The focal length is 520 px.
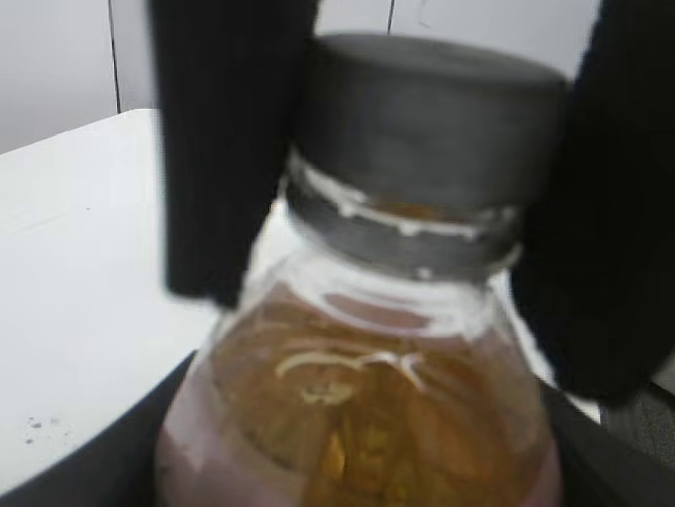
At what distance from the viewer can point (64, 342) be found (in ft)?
0.92

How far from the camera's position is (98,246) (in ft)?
1.19

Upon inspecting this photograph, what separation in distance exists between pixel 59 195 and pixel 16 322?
0.527 feet

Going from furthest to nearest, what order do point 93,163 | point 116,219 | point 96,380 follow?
point 93,163
point 116,219
point 96,380

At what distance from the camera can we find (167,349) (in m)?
0.28

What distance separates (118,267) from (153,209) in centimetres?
8.6

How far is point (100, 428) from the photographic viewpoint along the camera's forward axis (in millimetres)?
236

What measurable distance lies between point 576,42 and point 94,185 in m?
0.45

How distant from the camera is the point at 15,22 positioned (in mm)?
539

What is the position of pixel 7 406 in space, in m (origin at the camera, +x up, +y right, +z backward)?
(-0.078, -0.151, -0.240)

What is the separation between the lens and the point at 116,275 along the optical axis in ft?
1.11

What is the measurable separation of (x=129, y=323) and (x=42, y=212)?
15.6 centimetres

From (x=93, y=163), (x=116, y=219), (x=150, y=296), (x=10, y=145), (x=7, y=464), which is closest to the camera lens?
(x=7, y=464)

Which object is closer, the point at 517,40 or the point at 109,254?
the point at 109,254

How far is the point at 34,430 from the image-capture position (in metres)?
0.23

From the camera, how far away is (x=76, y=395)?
9.85 inches

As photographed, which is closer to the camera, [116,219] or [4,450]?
[4,450]

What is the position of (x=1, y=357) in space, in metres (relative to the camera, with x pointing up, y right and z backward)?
(-0.061, -0.170, -0.266)

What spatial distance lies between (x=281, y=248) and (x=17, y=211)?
199mm

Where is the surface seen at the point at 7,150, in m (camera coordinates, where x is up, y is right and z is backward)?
(0.094, -0.362, -0.575)

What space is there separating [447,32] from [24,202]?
409mm

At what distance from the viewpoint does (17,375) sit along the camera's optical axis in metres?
0.26

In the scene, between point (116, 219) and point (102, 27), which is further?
point (102, 27)
